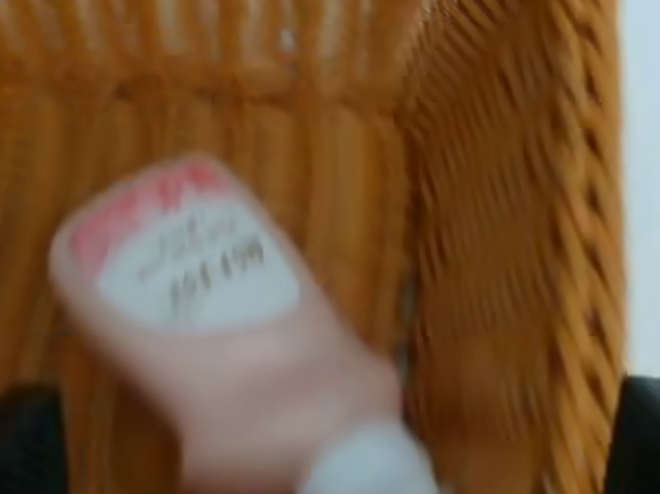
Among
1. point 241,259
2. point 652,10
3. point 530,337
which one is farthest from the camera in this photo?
point 652,10

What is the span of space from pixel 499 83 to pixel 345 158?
61 mm

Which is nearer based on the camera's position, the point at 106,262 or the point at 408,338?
the point at 106,262

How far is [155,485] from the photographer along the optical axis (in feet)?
0.818

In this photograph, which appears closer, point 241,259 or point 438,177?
point 241,259

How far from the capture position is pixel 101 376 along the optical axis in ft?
0.853

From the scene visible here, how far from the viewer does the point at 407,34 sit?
25.4 cm

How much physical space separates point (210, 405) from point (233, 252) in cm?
3.4

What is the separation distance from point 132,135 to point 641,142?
0.146 metres

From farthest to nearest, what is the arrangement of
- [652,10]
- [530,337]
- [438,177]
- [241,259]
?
[652,10], [438,177], [241,259], [530,337]

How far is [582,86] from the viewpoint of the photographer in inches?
7.66

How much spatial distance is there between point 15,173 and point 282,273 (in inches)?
3.96

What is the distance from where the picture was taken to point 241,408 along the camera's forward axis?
8.17 inches

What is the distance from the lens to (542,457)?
18.0cm

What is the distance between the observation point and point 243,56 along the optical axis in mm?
269

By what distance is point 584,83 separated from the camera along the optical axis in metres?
0.196

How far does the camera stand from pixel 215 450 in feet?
0.686

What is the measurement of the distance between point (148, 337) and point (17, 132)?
0.097 m

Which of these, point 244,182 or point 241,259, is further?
point 244,182

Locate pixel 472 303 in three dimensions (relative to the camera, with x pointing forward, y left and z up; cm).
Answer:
(22.6, -3.2, -1.3)

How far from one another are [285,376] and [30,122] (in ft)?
0.407

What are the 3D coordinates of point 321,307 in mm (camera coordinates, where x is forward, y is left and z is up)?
(222, 2, -14)

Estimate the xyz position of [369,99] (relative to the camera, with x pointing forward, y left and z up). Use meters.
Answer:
(0.274, -0.011, 0.041)
